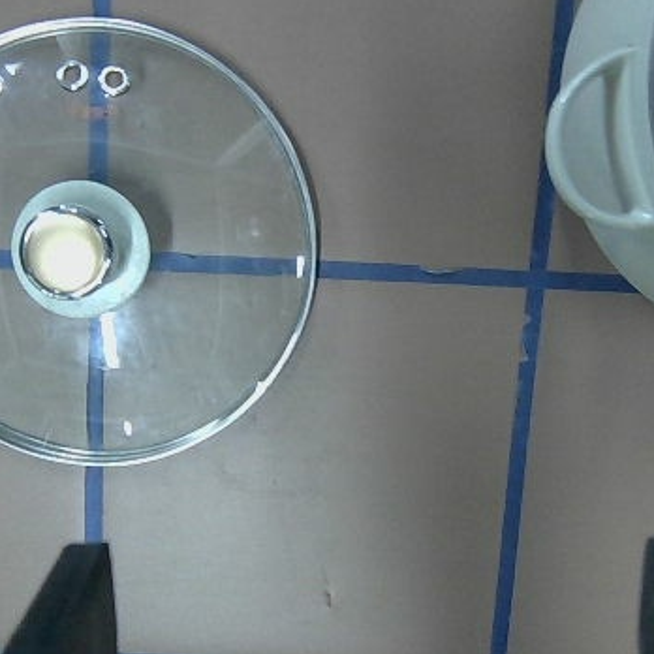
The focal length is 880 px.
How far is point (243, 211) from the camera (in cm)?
47.4
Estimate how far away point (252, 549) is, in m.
0.508
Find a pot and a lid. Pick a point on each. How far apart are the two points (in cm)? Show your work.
Pot: at (638, 156), depth ~ 34.6 cm
Lid: at (94, 239), depth ~ 41.4 cm
Offset in the image plane ~ 23.2 cm
Depth offset = 41.4 - 34.6 = 6.8 cm
Straight-line distance = sqrt(offset in the image plane**2 + depth offset**2) = sqrt(23.2**2 + 6.8**2) = 24.2 cm
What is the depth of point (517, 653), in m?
0.519
